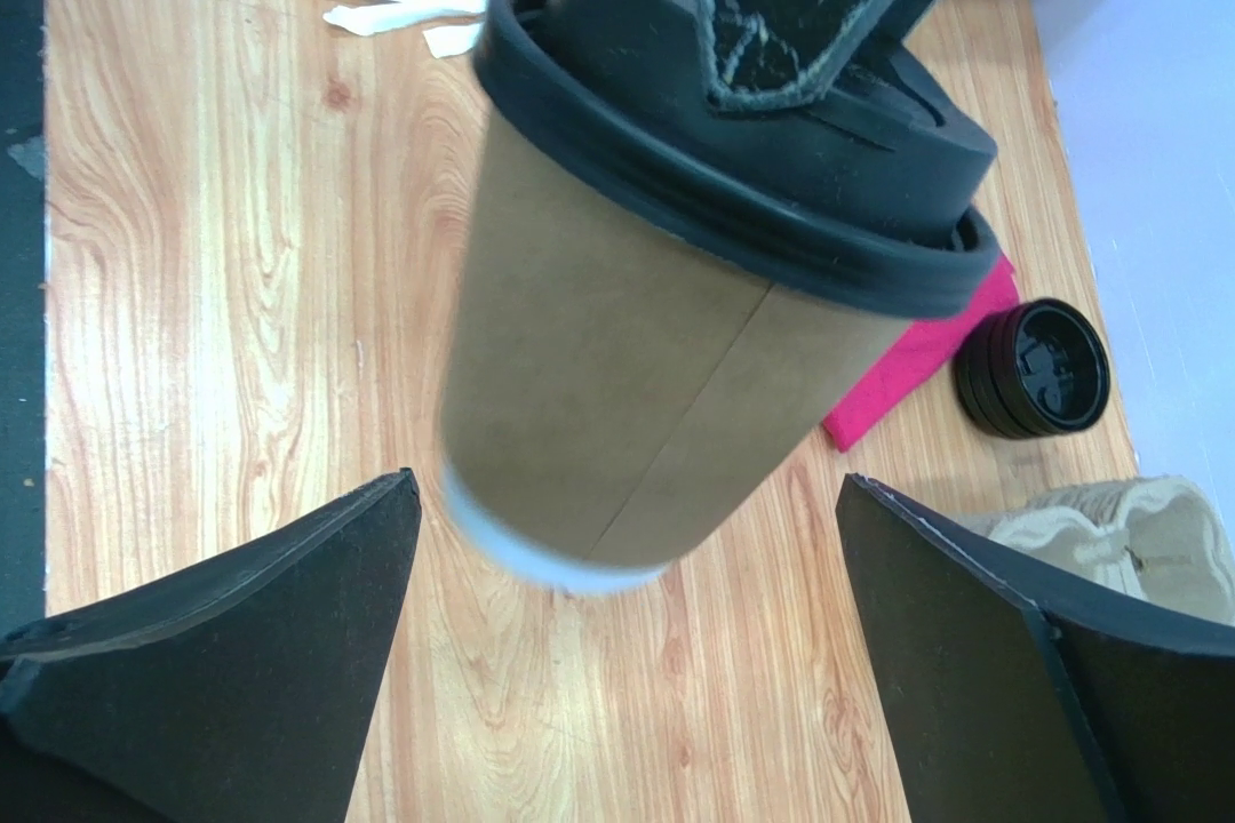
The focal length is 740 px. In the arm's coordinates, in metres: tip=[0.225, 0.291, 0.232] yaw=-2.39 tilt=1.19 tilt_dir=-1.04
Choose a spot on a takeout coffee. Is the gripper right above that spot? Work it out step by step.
Takeout coffee: pixel (630, 396)
Where the gripper would land: (627, 493)
Offset right in the picture ≈ -0.019 m
Offset up in the picture ≈ 0.009 m
Picture right, in the arm's axes = (cos(yaw), sin(yaw)) = (cos(-2.39), sin(-2.39)) = (-0.731, -0.683)
Picture up, in the arm's axes = (-sin(yaw), cos(yaw)) = (0.683, -0.731)
Move = offset right × picture right + offset up × picture up = -0.019 × (-0.731, -0.683) + 0.009 × (0.683, -0.731) = (0.020, 0.006) m
Goal = tip + move = (0.225, 0.291) + (0.020, 0.006) = (0.245, 0.297) m
Distance to move = √(0.020² + 0.006²) = 0.021 m
Lined up (within 0.02 m)? 0.021 ≥ 0.02, so no
